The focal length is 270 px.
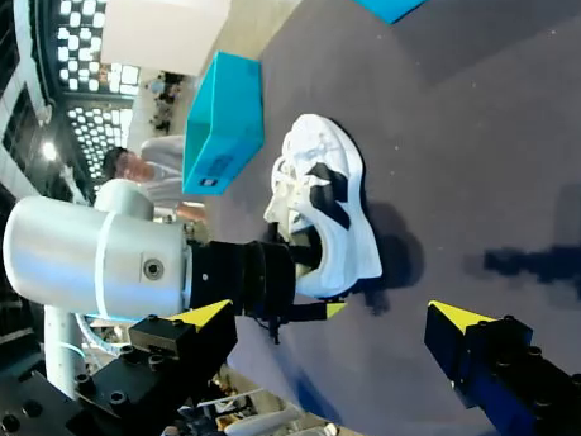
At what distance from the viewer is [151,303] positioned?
0.193 m

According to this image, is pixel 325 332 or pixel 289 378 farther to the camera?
pixel 289 378

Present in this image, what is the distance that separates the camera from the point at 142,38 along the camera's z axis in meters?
4.045

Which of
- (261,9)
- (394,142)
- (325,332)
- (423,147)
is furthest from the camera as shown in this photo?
(261,9)

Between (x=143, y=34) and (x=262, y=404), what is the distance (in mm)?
6760

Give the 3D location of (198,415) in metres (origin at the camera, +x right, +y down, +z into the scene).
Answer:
(-1.331, 2.561, 2.650)

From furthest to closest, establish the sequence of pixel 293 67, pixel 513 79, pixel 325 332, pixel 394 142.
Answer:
pixel 293 67 > pixel 325 332 > pixel 394 142 > pixel 513 79

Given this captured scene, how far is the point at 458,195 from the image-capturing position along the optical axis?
246 millimetres

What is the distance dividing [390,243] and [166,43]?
20.485ft

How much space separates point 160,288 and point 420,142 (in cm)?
31.7

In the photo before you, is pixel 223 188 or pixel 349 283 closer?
pixel 349 283

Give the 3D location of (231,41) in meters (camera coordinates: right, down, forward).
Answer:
(-1.151, -3.008, 3.807)

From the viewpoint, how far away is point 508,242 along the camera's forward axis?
19.6 cm

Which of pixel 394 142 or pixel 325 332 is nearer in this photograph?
pixel 394 142

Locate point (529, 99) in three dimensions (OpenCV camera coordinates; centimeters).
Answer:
(23.3, -11.9, 16.4)

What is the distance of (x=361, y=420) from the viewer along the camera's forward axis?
1.169 feet

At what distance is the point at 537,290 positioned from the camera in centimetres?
16.5

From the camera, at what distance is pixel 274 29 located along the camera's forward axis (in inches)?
96.66

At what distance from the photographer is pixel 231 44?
376.4 cm

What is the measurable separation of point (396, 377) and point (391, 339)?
62mm

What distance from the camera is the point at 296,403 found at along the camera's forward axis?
0.530m

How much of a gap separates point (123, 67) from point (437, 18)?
7.644 metres

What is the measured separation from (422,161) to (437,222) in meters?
0.076
